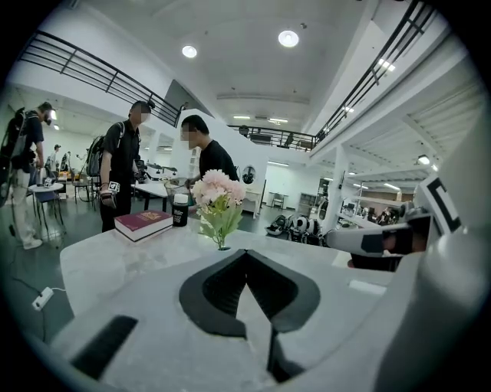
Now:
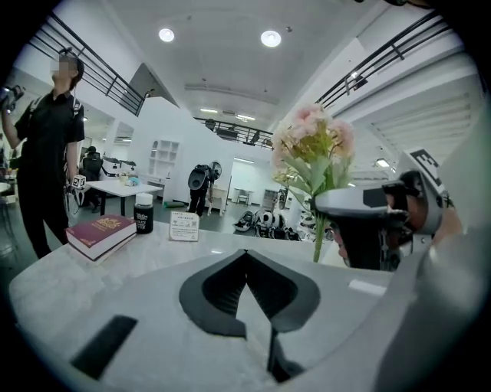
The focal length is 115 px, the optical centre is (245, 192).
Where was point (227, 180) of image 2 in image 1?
[261, 183]
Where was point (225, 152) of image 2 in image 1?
[258, 156]
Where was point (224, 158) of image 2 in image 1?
[258, 162]
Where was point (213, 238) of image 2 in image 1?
[236, 236]
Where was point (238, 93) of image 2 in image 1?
[268, 96]
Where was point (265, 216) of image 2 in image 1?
[299, 221]
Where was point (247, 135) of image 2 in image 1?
[280, 138]
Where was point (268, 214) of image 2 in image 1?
[303, 219]
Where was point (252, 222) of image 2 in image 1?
[285, 226]
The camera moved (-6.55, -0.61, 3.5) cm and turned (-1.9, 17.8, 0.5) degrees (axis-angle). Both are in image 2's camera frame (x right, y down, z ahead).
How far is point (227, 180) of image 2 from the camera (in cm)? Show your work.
Same point in image 1: (261, 183)
Lens distortion: small
With the camera's turn undone = (261, 183) rotated by (1.9, -17.8, -0.5) degrees = (225, 179)
Disparity in x = 225 - 227 = -2 px, too small to triangulate
Depth ≈ 351.2 cm
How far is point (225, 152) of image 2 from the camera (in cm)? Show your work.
Same point in image 1: (258, 156)
Lens distortion: small
With the camera's turn undone = (258, 156) rotated by (1.9, -17.8, -0.5) degrees = (222, 151)
Disparity in x = 222 - 225 = -3 px, too small to triangulate
Depth ≈ 349.0 cm
